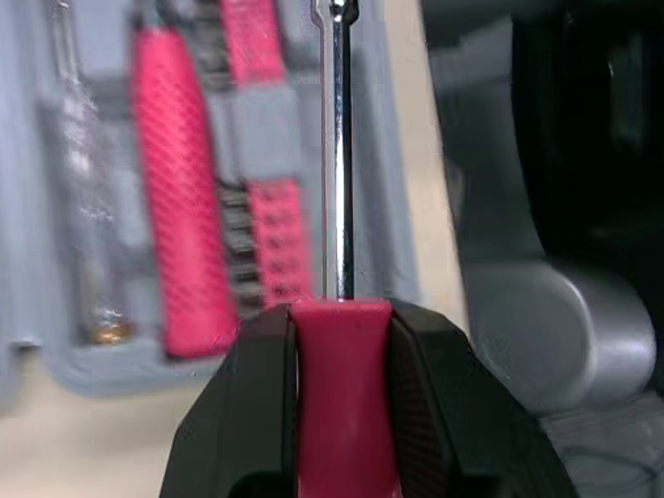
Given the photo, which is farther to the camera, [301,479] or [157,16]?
[157,16]

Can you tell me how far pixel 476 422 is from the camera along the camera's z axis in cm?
6.1

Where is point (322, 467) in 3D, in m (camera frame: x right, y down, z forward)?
(-0.002, 0.035, 0.081)

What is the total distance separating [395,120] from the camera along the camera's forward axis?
17.7cm

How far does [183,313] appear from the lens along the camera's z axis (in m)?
0.159

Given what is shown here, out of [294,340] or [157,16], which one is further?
[157,16]

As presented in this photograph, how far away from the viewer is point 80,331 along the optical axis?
0.503 ft

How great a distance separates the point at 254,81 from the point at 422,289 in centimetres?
9.3

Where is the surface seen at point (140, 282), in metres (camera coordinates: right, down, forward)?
(-0.063, 0.011, 0.162)

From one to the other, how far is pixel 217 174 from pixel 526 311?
0.671 feet

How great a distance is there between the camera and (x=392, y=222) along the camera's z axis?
0.176 meters

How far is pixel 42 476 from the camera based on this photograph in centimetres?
16.1

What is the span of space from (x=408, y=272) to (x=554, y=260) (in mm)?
169

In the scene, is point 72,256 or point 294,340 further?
point 72,256

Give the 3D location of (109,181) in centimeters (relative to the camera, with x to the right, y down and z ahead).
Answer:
(-7.2, -2.2, 16.0)

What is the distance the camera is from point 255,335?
0.078m

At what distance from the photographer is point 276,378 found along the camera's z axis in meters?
0.068

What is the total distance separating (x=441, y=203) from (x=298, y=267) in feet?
0.201

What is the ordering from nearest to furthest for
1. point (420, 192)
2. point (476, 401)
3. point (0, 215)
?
point (476, 401)
point (0, 215)
point (420, 192)

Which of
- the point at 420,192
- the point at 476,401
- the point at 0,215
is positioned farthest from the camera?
the point at 420,192

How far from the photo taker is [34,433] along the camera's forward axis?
0.531ft

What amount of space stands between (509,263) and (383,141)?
0.175 m

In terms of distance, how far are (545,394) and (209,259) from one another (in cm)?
21.2
